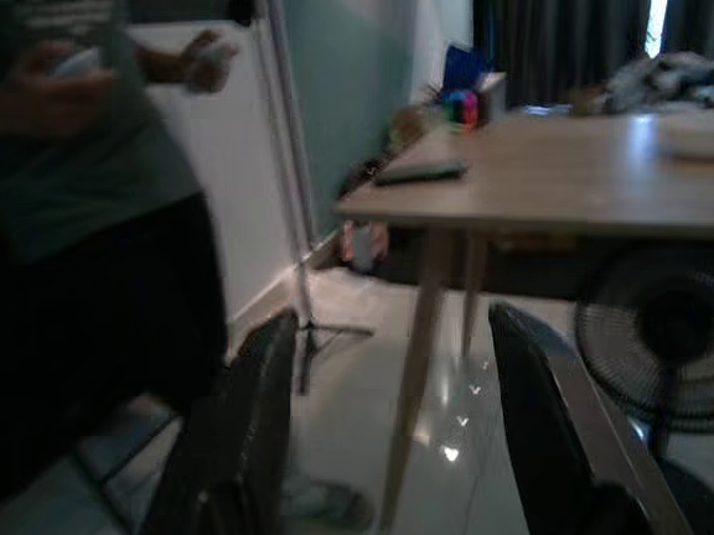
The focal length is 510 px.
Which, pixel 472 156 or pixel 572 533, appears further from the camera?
pixel 472 156

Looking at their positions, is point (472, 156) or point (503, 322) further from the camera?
point (472, 156)

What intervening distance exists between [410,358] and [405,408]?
3.79 inches

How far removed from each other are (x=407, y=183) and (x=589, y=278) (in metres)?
0.358

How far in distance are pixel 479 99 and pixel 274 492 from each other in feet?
4.033

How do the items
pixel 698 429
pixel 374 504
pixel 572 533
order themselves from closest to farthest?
pixel 572 533
pixel 698 429
pixel 374 504

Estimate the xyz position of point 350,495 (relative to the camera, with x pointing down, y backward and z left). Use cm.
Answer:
(50.9, -114.1, 1.5)

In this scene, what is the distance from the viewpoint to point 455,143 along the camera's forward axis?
3.572ft

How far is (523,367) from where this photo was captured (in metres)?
0.090

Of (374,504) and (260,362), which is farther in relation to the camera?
(374,504)

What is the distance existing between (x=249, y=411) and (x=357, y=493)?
1.181m

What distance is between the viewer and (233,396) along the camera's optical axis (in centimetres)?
8.2

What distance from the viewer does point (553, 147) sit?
96.9cm

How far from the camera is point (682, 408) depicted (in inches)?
33.09

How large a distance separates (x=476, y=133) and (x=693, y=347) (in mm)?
609

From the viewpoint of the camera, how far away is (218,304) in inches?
38.35

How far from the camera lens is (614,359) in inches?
34.52

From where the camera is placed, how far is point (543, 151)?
37.39 inches

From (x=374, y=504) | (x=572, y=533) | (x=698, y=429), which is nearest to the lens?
(x=572, y=533)

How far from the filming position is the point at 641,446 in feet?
0.237

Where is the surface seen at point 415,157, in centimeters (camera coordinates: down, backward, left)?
(-22.0, -101.6, -11.8)

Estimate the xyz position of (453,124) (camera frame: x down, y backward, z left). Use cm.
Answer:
(-34.9, -123.2, -23.4)

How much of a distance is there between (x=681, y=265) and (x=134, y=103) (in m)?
0.938
